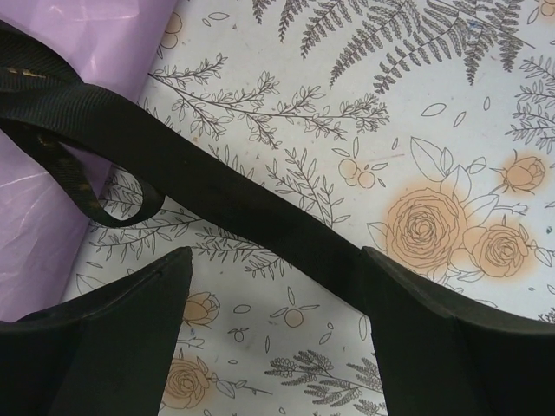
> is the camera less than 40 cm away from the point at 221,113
Yep
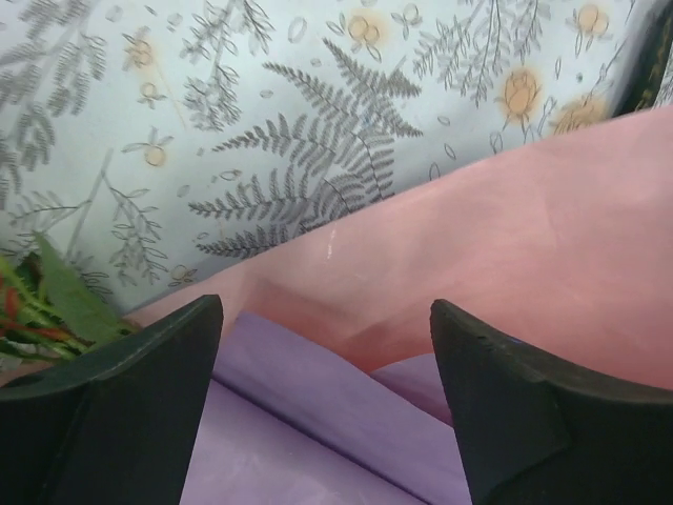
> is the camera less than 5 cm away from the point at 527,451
Nope
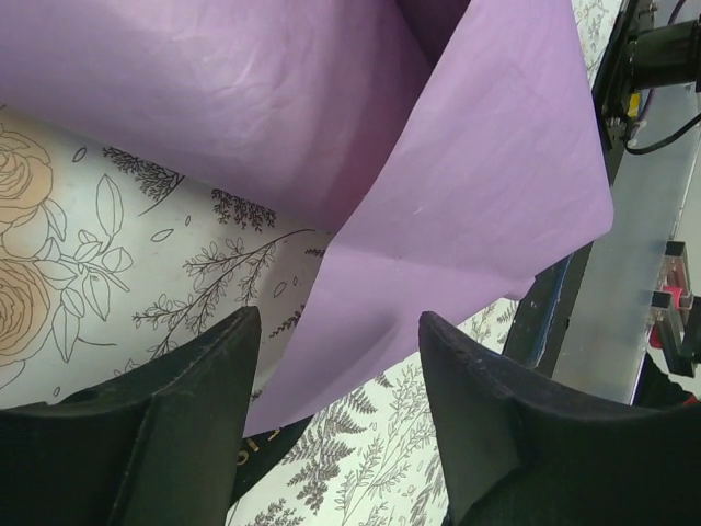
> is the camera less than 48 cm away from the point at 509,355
Yep
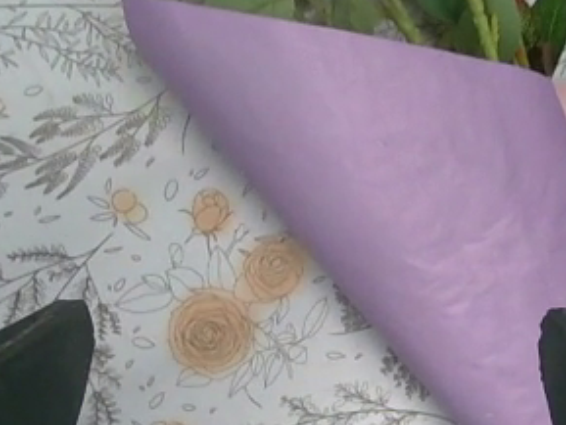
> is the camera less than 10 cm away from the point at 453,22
Nope
